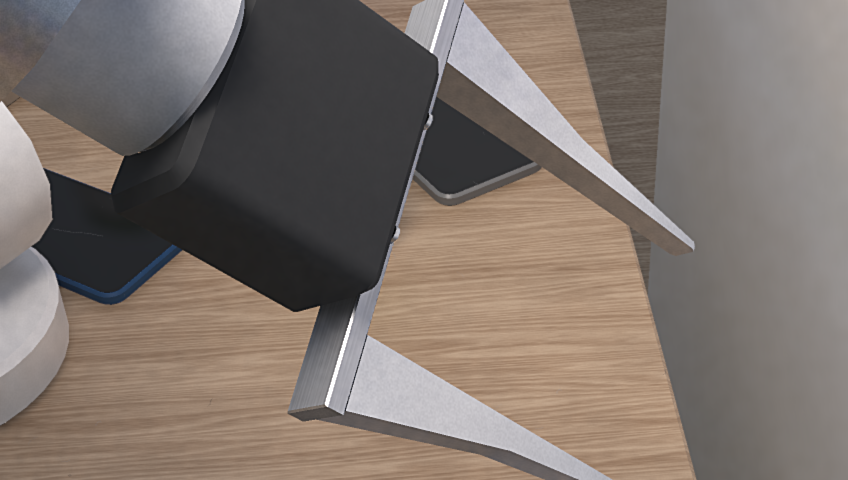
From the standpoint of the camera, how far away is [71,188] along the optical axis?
2.770 feet

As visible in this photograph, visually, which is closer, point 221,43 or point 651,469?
point 221,43

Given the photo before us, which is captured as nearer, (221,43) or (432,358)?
(221,43)

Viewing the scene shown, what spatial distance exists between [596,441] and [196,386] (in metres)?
0.201

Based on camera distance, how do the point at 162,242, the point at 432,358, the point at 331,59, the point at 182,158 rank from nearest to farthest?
the point at 182,158 < the point at 331,59 < the point at 432,358 < the point at 162,242

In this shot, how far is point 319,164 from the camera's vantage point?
0.342m

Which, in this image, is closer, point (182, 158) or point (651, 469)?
point (182, 158)

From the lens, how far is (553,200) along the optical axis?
82.7cm

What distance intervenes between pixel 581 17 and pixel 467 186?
1995mm

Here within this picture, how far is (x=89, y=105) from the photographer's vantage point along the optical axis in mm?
320

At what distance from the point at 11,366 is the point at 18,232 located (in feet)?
0.212

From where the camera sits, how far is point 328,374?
349mm

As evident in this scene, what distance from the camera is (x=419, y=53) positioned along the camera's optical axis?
0.371m

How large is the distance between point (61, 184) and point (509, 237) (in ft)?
0.878

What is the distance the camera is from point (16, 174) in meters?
0.680

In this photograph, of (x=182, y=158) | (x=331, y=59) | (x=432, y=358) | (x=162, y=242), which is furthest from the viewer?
(x=162, y=242)

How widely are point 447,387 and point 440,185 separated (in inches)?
18.29

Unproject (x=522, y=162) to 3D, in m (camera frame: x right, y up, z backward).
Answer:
(0.058, 0.046, -0.844)

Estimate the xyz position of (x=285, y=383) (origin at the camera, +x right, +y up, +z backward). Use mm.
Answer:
(-69, -72, -719)

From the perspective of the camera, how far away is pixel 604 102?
2.527 meters

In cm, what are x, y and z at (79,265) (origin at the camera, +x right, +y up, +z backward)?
(-18.9, -1.4, -78.7)

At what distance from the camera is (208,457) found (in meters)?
0.681

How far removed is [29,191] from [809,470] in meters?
0.536
